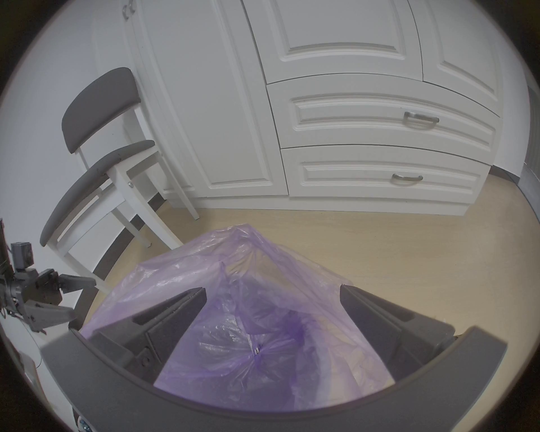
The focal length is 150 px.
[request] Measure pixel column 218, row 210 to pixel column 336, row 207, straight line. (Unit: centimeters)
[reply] About 55.2 cm.
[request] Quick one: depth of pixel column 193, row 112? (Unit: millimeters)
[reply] Depth: 381 mm.
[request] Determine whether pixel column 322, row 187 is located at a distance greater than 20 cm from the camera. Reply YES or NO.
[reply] YES
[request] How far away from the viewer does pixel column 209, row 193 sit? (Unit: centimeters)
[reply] About 65.0 cm from the camera.
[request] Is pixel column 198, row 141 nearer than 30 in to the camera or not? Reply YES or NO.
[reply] YES
